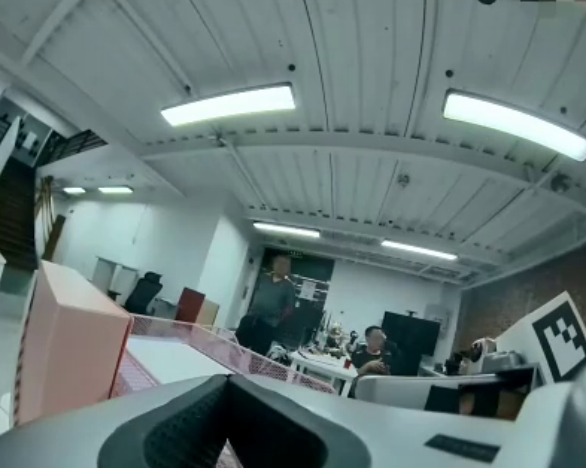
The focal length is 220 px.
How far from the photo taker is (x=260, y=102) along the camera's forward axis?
1549 millimetres

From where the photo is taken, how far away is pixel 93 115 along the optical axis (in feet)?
6.453

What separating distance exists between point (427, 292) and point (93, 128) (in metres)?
6.663

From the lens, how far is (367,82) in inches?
66.56

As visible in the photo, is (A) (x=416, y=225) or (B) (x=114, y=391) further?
(A) (x=416, y=225)

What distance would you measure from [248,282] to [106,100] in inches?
160.19

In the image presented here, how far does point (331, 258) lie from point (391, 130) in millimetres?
3451

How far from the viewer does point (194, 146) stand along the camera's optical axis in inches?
101.31

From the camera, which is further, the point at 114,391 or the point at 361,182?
the point at 361,182

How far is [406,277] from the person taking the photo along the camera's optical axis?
4.974m

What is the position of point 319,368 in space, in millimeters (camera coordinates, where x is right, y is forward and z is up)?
(272, 1714, -1098)

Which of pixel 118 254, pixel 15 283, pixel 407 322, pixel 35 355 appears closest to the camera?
pixel 35 355

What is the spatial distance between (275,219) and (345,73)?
9.429 feet

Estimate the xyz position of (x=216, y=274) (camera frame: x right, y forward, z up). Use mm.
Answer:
(-1303, 3709, -709)

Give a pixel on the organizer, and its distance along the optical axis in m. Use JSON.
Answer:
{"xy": [194, 351], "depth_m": 0.351}

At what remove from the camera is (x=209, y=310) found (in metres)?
3.313

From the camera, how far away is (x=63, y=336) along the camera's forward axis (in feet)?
0.297

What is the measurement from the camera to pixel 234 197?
4041 millimetres
